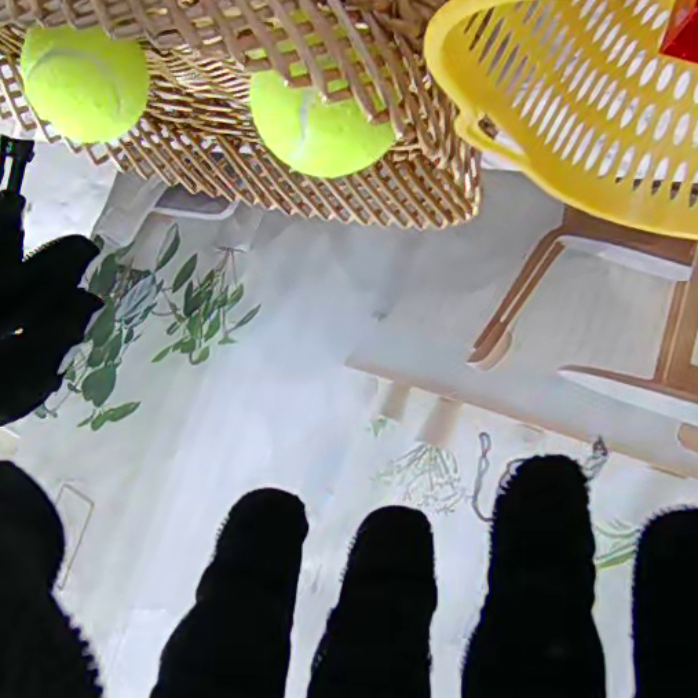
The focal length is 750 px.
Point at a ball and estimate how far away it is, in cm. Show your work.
Location: (324, 138)
Edge pixels: (249, 108), (381, 156)
Size in the image = sqrt((381 - 249)^2 + (156 - 108)^2) = 140 px
Actual size ≈ 5.7 cm
Depth = focal length * actual size / size in the image = 750 * 5.7 / 140 = 30.5 cm
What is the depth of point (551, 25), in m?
0.224
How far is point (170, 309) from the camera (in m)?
1.024
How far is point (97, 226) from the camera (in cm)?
117.6
